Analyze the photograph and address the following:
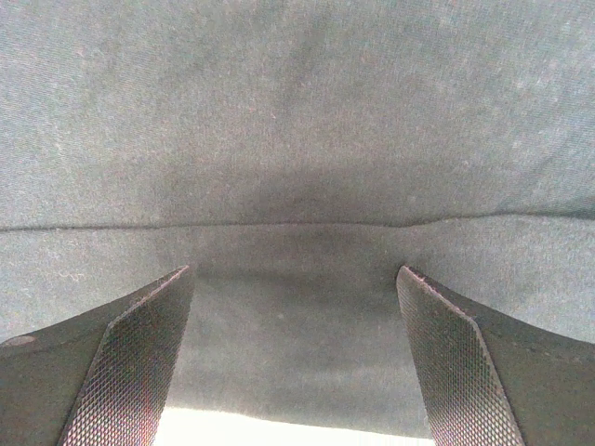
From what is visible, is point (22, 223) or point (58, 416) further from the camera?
point (22, 223)

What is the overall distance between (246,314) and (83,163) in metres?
0.094

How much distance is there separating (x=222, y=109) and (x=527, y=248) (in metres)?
0.127

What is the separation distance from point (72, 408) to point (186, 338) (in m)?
0.111

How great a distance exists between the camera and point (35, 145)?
14.0cm

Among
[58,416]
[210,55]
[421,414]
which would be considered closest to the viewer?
[58,416]

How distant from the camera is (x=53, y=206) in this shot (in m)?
0.152

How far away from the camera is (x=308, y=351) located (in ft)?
0.580

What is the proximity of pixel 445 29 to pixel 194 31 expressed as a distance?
7.9 centimetres

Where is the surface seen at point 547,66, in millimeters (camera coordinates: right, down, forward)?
(78, -50, 113)

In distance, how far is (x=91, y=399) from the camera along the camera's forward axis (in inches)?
3.05

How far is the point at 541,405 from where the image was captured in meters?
0.062

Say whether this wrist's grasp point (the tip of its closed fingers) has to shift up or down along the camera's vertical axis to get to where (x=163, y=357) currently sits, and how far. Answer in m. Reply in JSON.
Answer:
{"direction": "down", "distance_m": 0.023}

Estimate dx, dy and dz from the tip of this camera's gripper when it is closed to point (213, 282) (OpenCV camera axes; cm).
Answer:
(-3.6, 0.6, 1.4)

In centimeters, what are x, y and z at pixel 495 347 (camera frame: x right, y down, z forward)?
(4.1, 2.5, 7.6)

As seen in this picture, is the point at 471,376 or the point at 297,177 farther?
the point at 297,177

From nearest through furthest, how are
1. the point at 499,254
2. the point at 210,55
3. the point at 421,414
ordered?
the point at 210,55, the point at 499,254, the point at 421,414

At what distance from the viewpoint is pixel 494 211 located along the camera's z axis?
0.448ft

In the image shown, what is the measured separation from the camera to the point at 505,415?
2.84 inches

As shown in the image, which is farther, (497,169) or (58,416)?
(497,169)

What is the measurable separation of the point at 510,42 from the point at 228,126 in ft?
0.310

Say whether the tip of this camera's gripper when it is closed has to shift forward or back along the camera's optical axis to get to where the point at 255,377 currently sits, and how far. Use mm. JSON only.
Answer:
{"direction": "forward", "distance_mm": 39}

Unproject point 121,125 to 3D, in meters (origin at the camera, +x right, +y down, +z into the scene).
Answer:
(-0.065, -0.037, 0.133)

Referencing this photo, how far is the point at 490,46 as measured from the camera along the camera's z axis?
0.367 feet

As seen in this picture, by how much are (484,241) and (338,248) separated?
0.057 meters

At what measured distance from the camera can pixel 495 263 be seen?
0.147 m

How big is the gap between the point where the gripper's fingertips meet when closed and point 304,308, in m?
0.025
